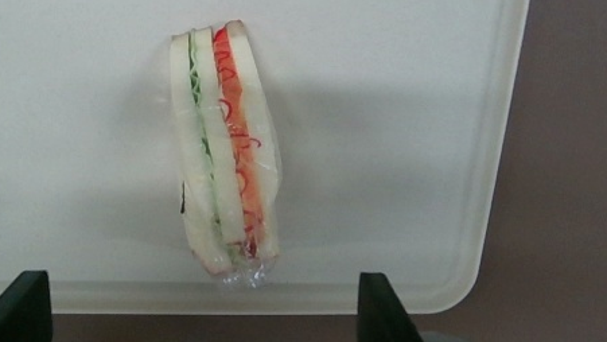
the tray at (47, 3) fingertip range: 22.1 centimetres.
